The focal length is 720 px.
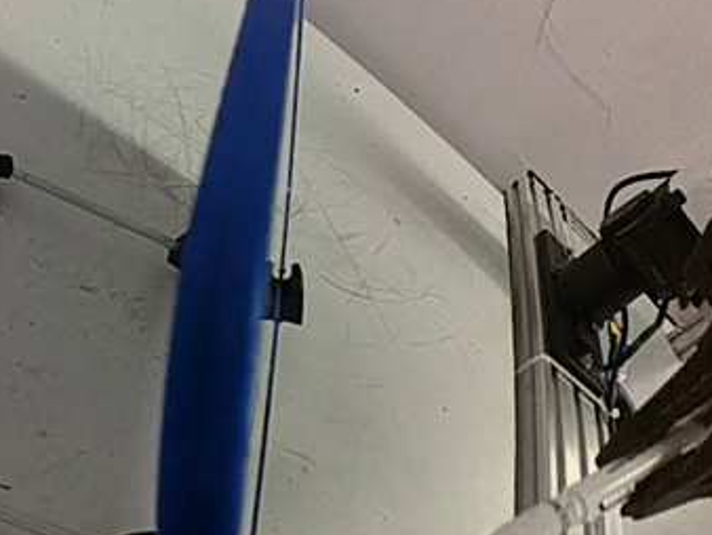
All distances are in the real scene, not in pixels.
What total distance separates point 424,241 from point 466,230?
0.085 m

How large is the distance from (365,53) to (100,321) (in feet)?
1.703

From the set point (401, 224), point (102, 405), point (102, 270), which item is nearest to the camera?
point (102, 405)

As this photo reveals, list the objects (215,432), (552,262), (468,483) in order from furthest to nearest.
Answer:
(552,262), (468,483), (215,432)

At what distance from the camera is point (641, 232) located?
21.81 inches

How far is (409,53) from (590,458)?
0.435 metres

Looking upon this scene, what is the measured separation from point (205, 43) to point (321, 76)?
5.34 inches

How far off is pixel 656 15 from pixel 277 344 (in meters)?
0.546

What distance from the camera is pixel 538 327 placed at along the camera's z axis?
56.6 centimetres

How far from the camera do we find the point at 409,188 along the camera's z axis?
0.589 meters

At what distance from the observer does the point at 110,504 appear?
0.239 metres

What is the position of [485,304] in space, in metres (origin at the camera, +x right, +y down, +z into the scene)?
(0.102, 0.029, 0.557)

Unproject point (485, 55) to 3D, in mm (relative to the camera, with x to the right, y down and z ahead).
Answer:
(138, -214, 712)

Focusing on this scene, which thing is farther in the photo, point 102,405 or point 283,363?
point 283,363

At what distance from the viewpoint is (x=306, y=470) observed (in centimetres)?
31.8

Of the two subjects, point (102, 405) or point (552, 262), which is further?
point (552, 262)

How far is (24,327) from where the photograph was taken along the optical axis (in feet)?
0.847

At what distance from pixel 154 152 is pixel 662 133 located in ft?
1.860

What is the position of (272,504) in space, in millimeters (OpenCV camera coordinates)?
(-33, 101, 292)

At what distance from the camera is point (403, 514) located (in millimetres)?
345

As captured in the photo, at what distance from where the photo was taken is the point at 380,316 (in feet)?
1.440

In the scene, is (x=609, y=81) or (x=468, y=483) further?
(x=609, y=81)

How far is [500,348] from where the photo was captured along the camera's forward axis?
0.527 m
